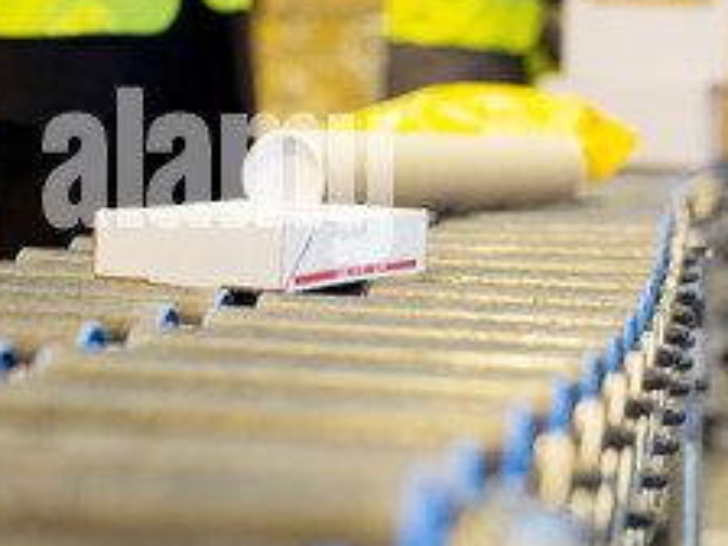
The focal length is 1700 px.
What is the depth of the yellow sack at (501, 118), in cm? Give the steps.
Edges: (330, 118), (611, 175)
Real span ≈ 37.9 cm
Span in pixels = √((611 - 330)² + (175 - 118)²) = 287 px
Distance = focal length · real span / span in pixels = 1700 · 37.9 / 287 = 224.5 cm
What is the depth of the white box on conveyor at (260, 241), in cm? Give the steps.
Edges: (93, 245), (427, 245)
Real span ≈ 24.8 cm
Span in pixels = 427 - 93 = 334 px
Distance = focal length · real span / span in pixels = 1700 · 24.8 / 334 = 126.2 cm
